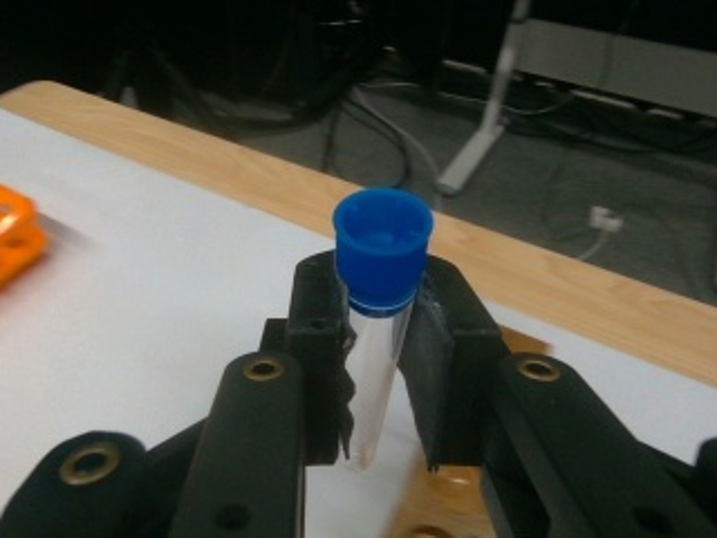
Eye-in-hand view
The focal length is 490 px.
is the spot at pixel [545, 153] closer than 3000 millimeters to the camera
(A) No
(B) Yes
(B) Yes
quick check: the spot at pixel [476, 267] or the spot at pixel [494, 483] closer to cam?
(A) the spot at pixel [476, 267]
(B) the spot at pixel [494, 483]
(B) the spot at pixel [494, 483]
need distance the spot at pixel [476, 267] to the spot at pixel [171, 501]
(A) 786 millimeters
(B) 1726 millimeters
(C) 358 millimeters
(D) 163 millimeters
(C) 358 millimeters
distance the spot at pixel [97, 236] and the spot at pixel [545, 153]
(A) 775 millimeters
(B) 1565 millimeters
(B) 1565 millimeters
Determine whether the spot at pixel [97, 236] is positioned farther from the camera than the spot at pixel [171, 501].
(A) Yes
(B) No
(A) Yes
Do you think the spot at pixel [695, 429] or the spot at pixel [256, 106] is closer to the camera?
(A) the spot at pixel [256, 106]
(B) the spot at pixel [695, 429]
(B) the spot at pixel [695, 429]
